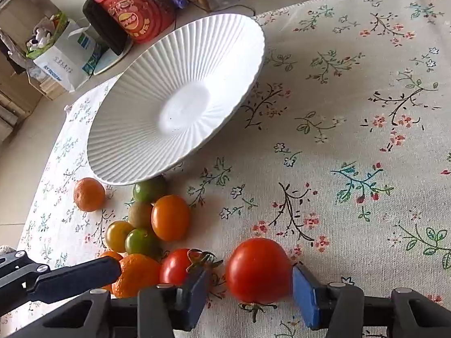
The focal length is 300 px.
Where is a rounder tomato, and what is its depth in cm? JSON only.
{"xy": [259, 269], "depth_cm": 16.1}
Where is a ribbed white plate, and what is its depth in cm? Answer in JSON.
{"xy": [180, 91], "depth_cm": 29.8}
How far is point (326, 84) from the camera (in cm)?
23.2
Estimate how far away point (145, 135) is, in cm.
28.3
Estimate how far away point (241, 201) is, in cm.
21.5
